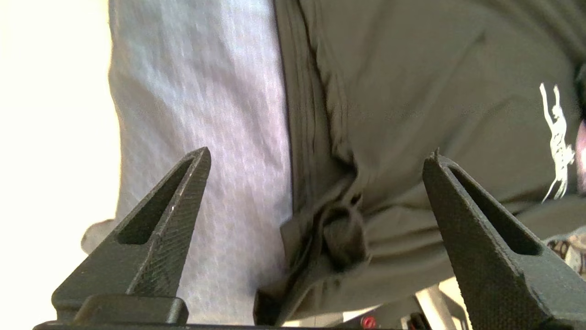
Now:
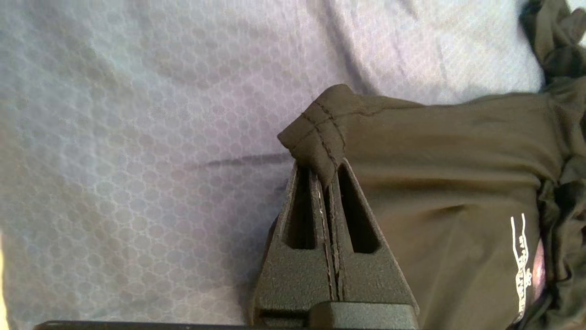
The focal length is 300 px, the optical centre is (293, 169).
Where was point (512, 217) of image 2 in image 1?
[542, 84]
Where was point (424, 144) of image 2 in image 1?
out of view
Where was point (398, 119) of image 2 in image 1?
out of view
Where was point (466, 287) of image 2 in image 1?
[483, 121]
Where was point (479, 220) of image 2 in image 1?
[496, 69]
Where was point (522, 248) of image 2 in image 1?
[556, 118]
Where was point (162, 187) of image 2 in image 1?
out of view
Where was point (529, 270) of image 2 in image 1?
[571, 147]
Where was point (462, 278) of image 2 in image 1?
[478, 113]
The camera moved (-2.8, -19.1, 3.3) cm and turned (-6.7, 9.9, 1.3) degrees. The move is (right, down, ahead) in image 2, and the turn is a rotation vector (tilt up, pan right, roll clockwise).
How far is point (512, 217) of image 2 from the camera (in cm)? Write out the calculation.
In image 1: (542, 84)
Lens distortion: small
With the camera's turn undone = (542, 84) rotated by (6.7, -9.9, -1.3) degrees = (470, 52)
Parallax in y = 52 − 217 = -165 px
Pixels from centre = 52 − 169 = -117 px
Depth = (focal length × move down − pixels from centre × move ahead) / parallax = (300 × (-19.1) − (-117) × 3.3) / (-165) = (-5730 − (-386.1)) / (-165) = -5343.9 / (-165) = 32.4 cm
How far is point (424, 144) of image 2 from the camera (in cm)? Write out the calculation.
In image 1: out of view, so can't triangulate
Depth by eye ≈ 24.5 cm
